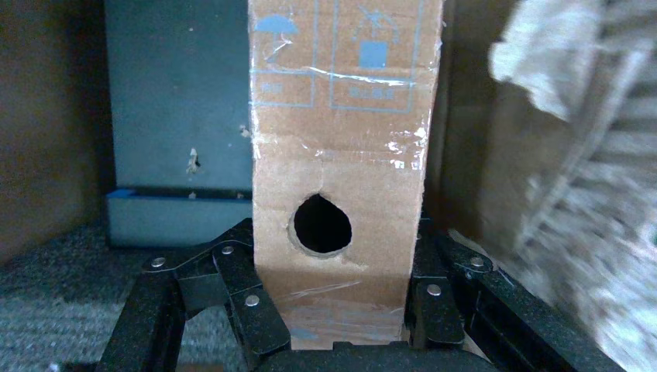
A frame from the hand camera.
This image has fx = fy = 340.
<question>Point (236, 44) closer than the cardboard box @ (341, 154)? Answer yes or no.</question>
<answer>No</answer>
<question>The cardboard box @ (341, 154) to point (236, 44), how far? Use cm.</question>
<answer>19.8cm</answer>
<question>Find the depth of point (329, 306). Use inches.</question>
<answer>4.2in</answer>
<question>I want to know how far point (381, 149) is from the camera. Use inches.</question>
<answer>3.6in</answer>
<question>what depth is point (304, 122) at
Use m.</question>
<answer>0.090m</answer>
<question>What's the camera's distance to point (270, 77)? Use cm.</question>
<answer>8.7cm</answer>
